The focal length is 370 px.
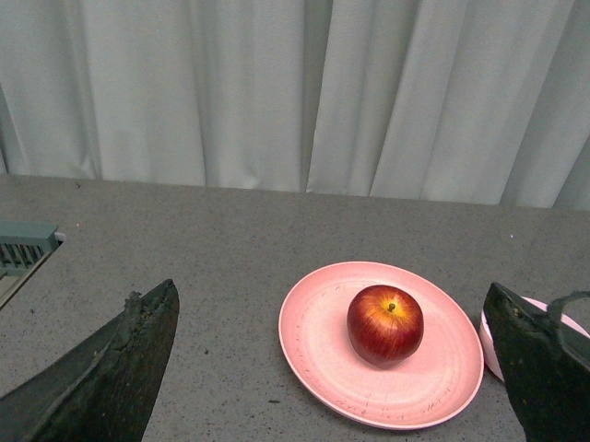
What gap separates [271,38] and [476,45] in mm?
324

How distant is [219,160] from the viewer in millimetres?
710

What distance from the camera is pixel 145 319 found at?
80 mm

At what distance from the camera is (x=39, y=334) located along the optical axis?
41.9 cm

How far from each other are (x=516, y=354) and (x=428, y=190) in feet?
2.23

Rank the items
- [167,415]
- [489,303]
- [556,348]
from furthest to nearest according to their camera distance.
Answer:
[167,415] > [489,303] > [556,348]

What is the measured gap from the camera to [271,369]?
0.40m

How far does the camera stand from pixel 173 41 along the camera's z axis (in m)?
0.58

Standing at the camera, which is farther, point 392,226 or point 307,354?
point 392,226

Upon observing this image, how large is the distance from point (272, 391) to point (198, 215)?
1.174 feet

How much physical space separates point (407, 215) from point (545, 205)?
1.017ft

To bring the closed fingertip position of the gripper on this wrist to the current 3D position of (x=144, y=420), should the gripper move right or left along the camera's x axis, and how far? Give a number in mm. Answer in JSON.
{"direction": "left", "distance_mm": 44}

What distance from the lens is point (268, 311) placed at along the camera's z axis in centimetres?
46.5

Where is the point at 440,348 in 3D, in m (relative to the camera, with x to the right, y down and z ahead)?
(0.168, 0.141, 0.422)

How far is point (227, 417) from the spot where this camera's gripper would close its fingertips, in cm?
30.8

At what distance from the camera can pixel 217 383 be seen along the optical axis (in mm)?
378

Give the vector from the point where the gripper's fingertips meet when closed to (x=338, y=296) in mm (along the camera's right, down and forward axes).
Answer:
(48, 72, 378)

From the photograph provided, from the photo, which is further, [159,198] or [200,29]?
[159,198]

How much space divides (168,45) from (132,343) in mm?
625

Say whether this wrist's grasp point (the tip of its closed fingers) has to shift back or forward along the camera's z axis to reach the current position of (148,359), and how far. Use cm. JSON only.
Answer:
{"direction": "back", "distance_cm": 2.0}

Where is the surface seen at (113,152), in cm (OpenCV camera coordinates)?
(-34.5, -14.2, 70.0)

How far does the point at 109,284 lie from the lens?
0.49 m

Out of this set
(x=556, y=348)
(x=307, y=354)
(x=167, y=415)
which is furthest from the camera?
(x=307, y=354)

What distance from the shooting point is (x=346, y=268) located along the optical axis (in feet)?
1.65

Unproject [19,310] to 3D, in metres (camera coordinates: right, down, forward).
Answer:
(-0.336, 0.103, 0.446)

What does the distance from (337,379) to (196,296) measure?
0.685 feet

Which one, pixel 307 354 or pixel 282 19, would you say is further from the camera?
pixel 282 19
